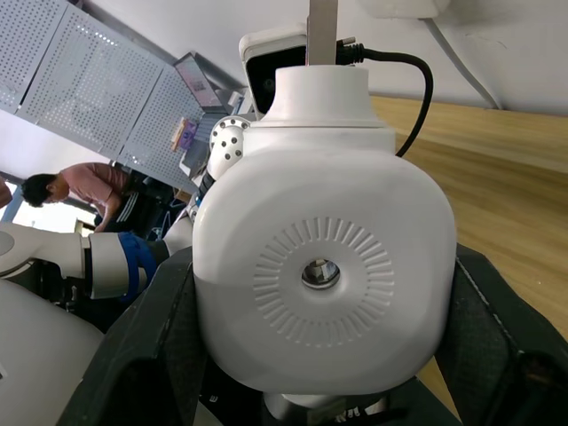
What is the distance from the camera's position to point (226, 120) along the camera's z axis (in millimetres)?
338

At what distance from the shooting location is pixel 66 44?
1.125 metres

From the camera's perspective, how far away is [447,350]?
0.256ft

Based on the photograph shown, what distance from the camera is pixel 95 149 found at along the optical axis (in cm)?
126.3

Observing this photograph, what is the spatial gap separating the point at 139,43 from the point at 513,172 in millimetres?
1234

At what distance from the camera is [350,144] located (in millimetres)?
72

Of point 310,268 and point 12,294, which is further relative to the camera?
point 12,294

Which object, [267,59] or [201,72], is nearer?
[267,59]

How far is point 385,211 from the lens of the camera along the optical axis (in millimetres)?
70

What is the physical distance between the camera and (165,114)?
1.283 m

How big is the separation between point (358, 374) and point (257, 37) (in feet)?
0.632

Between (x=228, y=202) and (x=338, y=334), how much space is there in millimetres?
37

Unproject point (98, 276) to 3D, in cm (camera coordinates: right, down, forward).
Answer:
(-18.0, 6.3, 33.5)

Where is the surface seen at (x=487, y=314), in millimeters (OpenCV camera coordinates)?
(37, 19, 63)

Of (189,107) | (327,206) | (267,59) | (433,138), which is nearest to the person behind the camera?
(327,206)

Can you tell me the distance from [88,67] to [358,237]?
1382 millimetres

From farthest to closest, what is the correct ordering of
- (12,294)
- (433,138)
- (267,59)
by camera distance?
(433,138) > (12,294) > (267,59)

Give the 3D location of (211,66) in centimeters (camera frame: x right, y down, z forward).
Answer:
(-22.4, -44.6, 106.4)

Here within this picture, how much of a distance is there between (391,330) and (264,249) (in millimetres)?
33

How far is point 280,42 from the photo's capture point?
203 mm

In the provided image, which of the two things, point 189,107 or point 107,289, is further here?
point 189,107

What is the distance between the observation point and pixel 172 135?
1313 millimetres
